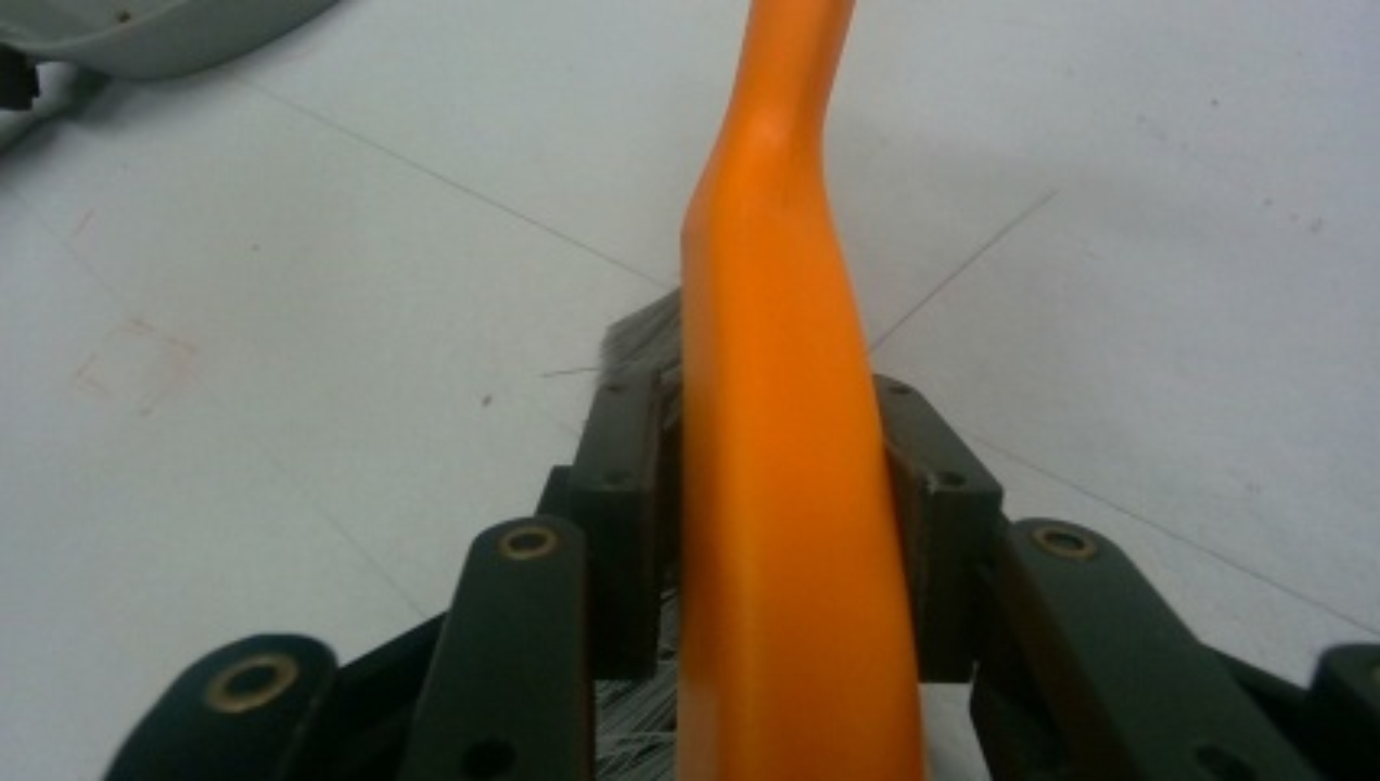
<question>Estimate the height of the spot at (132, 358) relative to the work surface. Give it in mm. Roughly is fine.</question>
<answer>0</answer>
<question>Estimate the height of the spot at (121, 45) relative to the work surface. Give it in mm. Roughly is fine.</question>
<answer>24</answer>
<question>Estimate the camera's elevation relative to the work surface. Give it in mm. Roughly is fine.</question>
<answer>135</answer>
